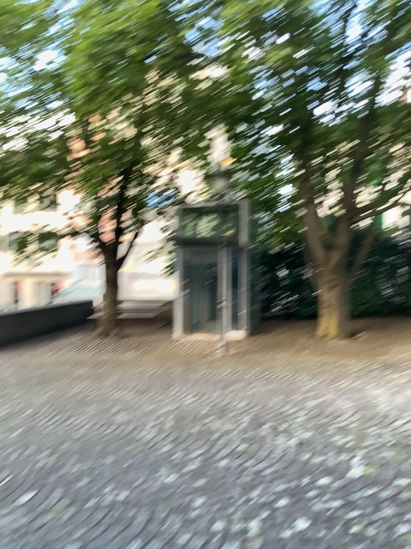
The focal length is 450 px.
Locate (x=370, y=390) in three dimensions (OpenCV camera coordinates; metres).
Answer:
(1.70, 1.25, 4.65)

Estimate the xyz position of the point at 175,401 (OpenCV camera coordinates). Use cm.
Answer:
(-31, 142, 486)

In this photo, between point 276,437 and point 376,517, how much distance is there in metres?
1.37

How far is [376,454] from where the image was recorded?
131 inches

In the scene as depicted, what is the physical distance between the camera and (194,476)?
3.22m

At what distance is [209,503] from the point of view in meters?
2.78

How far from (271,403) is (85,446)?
72.4 inches

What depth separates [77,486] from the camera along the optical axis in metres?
3.17

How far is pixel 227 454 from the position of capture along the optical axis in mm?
3576

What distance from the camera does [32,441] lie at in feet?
13.5

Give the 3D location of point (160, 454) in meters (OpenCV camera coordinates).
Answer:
(-0.35, 1.49, 3.65)

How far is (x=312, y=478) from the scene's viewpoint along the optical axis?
10.1ft

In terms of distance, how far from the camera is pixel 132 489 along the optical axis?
10.1 ft

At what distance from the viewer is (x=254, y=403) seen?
4625mm
